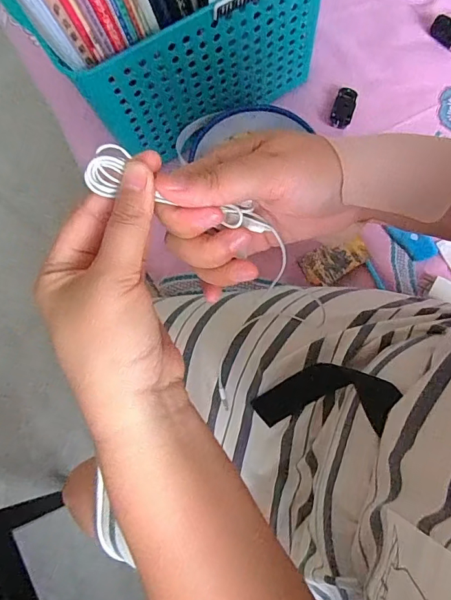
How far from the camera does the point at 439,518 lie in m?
0.213

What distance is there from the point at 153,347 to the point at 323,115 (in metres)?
0.566

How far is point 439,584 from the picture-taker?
0.186m

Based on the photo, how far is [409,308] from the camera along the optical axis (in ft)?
1.406

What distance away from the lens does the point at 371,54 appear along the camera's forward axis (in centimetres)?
66.3

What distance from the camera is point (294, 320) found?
0.441m

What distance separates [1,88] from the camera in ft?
6.046

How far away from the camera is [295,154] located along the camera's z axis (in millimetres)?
215

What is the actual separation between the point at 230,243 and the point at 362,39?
2.045 ft

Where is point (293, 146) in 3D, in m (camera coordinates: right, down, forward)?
(0.038, -0.079, 0.217)

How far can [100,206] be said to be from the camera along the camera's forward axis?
0.759 feet

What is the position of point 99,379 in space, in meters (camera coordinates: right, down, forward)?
(-0.053, 0.035, 0.202)

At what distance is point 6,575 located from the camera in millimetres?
728

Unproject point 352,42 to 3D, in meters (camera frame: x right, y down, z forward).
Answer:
(0.212, -0.412, 0.665)

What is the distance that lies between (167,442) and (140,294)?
72 mm
